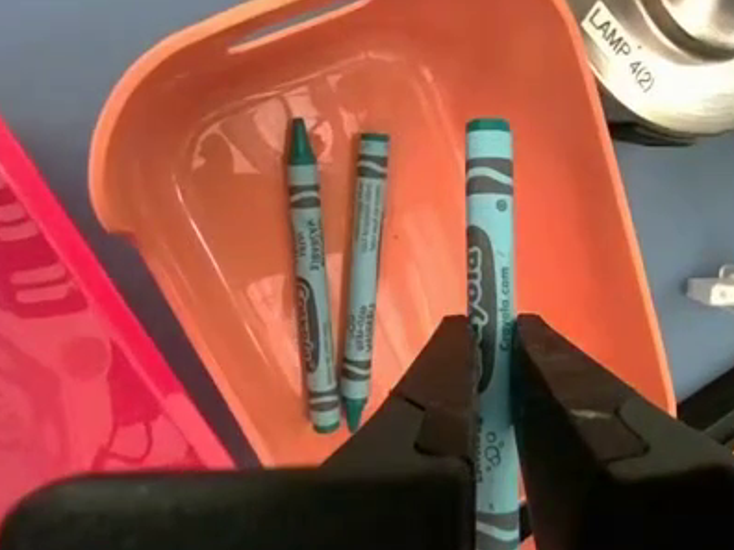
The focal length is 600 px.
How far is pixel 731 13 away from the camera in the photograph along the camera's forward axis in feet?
0.518

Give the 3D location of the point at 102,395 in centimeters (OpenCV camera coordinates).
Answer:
(-6.9, 3.2, 17.0)

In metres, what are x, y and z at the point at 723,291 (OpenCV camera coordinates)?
(0.138, 0.007, 0.221)

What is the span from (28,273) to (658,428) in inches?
5.89

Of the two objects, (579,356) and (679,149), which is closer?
(579,356)

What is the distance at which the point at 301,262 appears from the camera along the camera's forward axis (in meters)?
0.173

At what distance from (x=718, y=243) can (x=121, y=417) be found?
0.736 ft

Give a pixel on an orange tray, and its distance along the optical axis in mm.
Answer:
[586,200], 150 mm

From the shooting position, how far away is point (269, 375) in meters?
0.181

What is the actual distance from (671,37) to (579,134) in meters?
0.053

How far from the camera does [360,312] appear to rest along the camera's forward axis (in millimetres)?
179

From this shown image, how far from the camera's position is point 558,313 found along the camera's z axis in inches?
7.36

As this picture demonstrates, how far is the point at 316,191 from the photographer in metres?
0.170

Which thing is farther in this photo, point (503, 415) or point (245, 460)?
point (245, 460)

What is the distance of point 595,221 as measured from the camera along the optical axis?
0.151 m

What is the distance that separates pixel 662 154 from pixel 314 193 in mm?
135

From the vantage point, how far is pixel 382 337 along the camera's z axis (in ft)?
0.630

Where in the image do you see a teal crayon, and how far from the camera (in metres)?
[488, 293], 0.101 metres

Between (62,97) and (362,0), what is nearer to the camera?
(362,0)
